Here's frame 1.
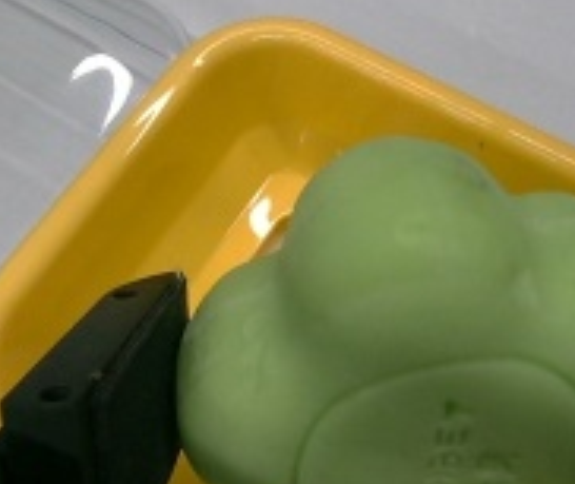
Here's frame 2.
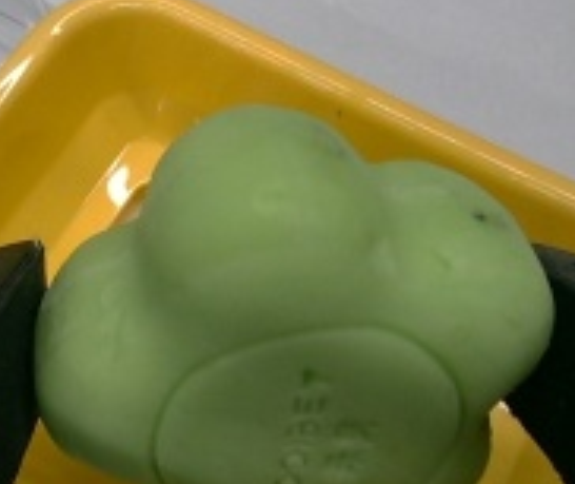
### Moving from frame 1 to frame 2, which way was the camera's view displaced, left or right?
Right

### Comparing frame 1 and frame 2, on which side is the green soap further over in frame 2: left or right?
Left

